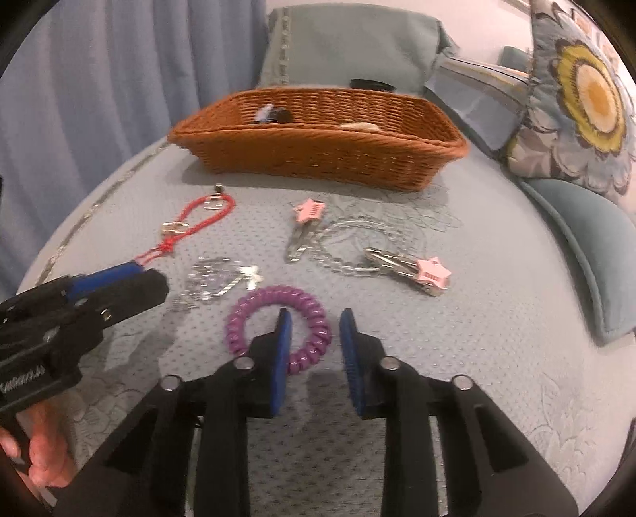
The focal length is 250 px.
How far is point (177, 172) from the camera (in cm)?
26.4
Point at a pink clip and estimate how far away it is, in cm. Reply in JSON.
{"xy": [312, 208], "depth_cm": 17.7}
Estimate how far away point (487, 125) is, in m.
0.363
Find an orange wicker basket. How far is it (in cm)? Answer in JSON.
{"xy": [416, 138], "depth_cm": 15.6}
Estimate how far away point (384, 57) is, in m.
0.754
